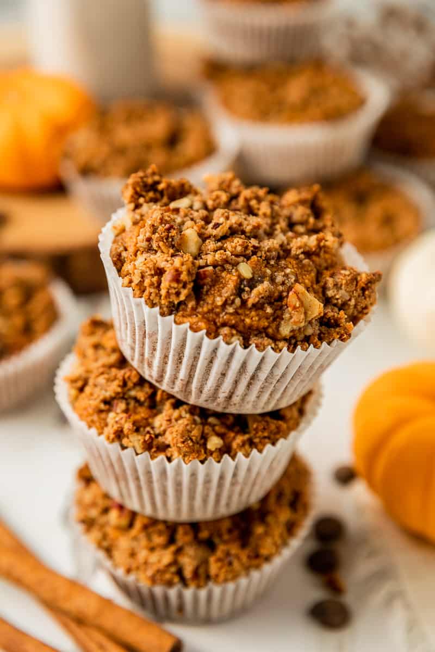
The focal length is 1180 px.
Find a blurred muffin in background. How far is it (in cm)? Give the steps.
Position in the image: (297, 117)
Opposite edges: (209, 105), (375, 126)
Span in the image = sqrt((375 - 209)^2 + (126 - 105)^2) = 167 px
Real span: about 7.3 cm
Depth = focal length * real span / span in the image = 1180 * 7.3 / 167 = 51.6 cm
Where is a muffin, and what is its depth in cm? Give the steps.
Position in the image: (231, 290)
Opposite edges: (100, 241), (352, 333)
Span in the image = sqrt((352 - 100)^2 + (333 - 241)^2) = 268 px
Real span: about 6.6 cm
Depth = focal length * real span / span in the image = 1180 * 6.6 / 268 = 29.1 cm
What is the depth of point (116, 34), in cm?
53.4
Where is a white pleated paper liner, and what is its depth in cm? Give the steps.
Position in the image: (212, 357)
Opposite edges: (115, 324), (314, 382)
Span in the image = sqrt((314 - 115)^2 + (382 - 324)^2) = 207 px
Real span: about 5.2 cm
Depth = focal length * real span / span in the image = 1180 * 5.2 / 207 = 29.6 cm
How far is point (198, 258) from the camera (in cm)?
29.0
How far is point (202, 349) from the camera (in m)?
0.286
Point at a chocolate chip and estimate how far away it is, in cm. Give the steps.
Position in the image: (330, 613)
Opposite edges: (310, 609), (349, 617)
Span in the image = sqrt((349 - 310)^2 + (617 - 609)^2) = 40 px
Real span: about 1.2 cm
Depth = focal length * real span / span in the image = 1180 * 1.2 / 40 = 35.4 cm
